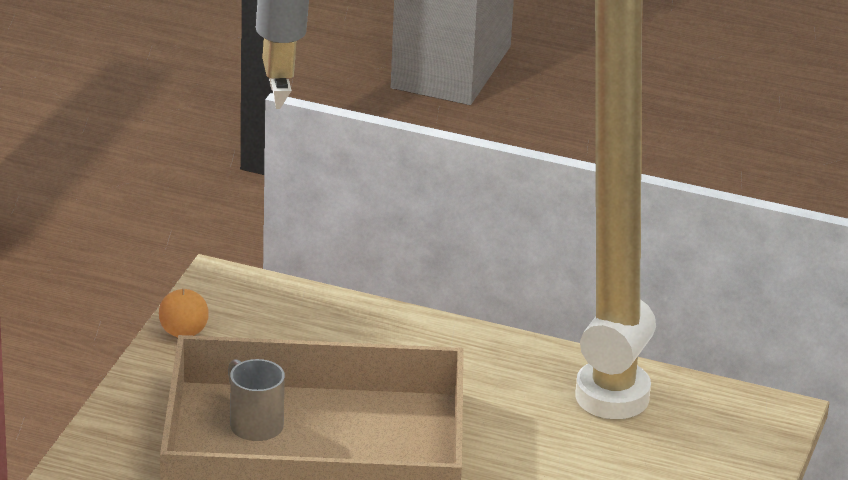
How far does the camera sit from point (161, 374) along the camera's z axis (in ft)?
13.190

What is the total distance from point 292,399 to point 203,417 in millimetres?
125

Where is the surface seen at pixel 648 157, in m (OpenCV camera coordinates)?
(0.473, -0.174, 6.279)

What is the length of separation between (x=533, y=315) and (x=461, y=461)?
0.741 meters

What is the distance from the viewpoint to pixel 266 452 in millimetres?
3881

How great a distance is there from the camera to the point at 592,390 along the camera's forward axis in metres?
3.970

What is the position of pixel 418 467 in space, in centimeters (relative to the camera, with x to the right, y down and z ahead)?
(-0.7, 28.6, 375.5)

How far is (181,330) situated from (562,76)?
2610mm

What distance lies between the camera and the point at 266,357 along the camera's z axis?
3.977 m

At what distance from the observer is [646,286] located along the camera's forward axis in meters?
4.380

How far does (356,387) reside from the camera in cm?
400.1

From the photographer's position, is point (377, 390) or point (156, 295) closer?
point (377, 390)

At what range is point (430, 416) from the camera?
12.995 ft

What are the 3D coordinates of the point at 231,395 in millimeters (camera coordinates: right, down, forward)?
(-251, 203, 3889)

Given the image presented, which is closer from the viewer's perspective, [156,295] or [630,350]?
[630,350]

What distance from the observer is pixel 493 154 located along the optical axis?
14.274 feet

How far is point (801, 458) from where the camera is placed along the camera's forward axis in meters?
3.922

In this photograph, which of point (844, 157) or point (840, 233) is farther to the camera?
point (844, 157)

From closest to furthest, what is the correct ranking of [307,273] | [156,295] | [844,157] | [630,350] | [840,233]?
[630,350], [840,233], [307,273], [156,295], [844,157]

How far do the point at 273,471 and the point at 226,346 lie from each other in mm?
264

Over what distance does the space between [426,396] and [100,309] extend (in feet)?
6.056

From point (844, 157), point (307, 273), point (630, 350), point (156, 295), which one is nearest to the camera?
point (630, 350)

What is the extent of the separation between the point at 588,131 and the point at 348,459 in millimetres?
2685
